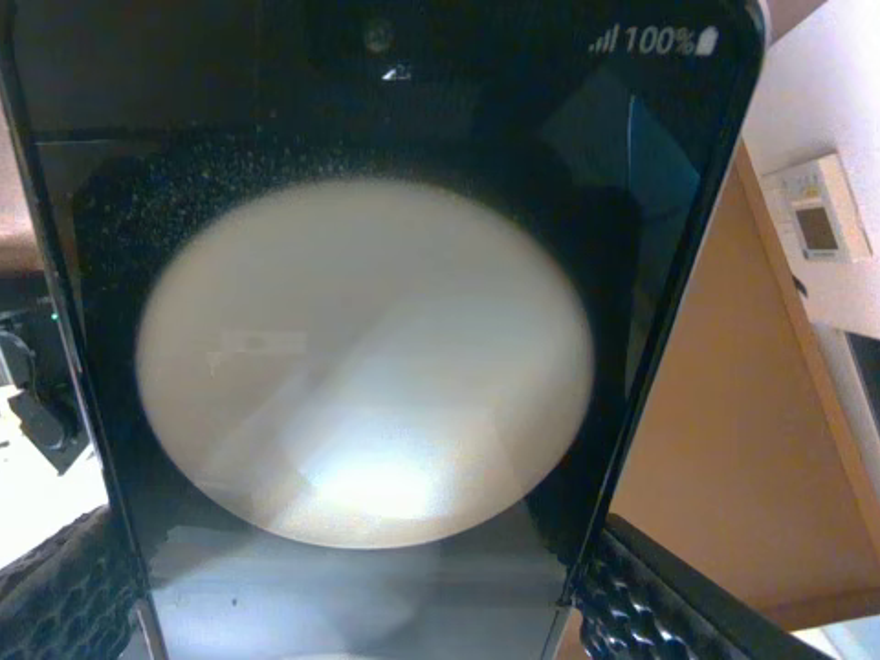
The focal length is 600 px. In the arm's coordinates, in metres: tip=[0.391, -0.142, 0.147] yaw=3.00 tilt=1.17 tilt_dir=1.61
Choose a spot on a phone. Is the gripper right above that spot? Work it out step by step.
Phone: at (552, 110)
Where the gripper would land: (361, 541)
Error right in the picture ≈ 0.038 m
Error up in the picture ≈ 0.036 m
Picture right, in the arm's axes = (cos(yaw), sin(yaw)) = (cos(3.00), sin(3.00)) = (-0.990, 0.141)
Picture up, in the arm's axes = (-sin(yaw), cos(yaw)) = (-0.141, -0.990)
Move = error right × picture right + error up × picture up = 0.038 × (-0.990, 0.141) + 0.036 × (-0.141, -0.990) = (-0.043, -0.030) m
Goal = tip + move = (0.391, -0.142) + (-0.043, -0.030) = (0.348, -0.172) m
Length of the move = √((-0.043)² + (-0.030)²) = 0.052 m
Lined up (within 0.02 m)? 0.052 ≥ 0.02, so no
